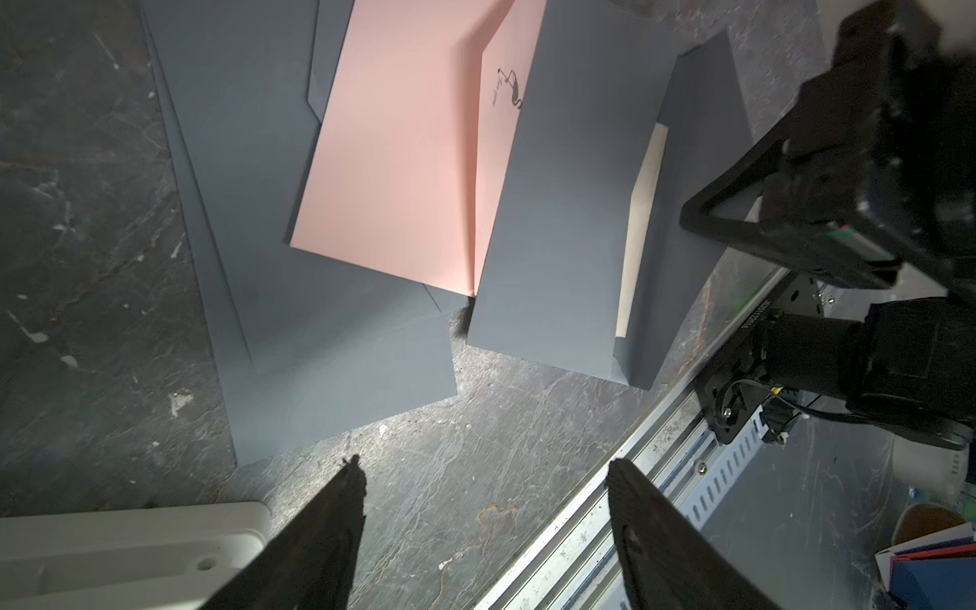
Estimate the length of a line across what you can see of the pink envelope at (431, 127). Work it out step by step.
Real size ≈ 10.0 cm
Edge pixels: (328, 100), (510, 149)
Apparent size = √((510 − 328)² + (149 − 100)²) = 188 px
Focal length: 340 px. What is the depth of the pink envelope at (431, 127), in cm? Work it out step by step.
Distance from the camera = focal length × real size ÷ apparent size = 340 × 10.0 ÷ 188 = 18.1 cm
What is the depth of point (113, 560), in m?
0.121
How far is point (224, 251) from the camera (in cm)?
15.2
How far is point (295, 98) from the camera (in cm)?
16.1
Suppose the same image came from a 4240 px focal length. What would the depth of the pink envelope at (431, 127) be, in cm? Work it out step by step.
Distance from the camera = focal length × real size ÷ apparent size = 4240 × 10.0 ÷ 188 = 225.5 cm
